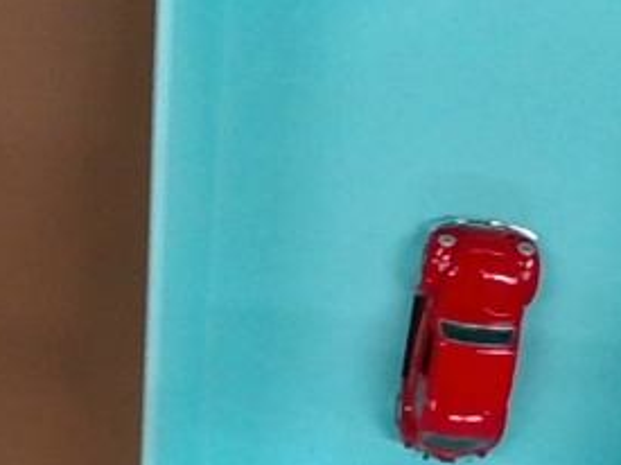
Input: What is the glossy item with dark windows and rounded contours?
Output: A red toy car
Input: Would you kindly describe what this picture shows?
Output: A red toy car rests on a turquoise surface, with a brown area visible along the left side.
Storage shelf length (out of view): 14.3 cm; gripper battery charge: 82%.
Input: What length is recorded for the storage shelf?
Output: 14.3 cm
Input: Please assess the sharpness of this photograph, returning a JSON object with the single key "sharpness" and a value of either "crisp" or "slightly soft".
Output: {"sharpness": "slightly soft"}
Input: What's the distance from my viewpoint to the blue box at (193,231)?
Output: Somewhere near 332mm.
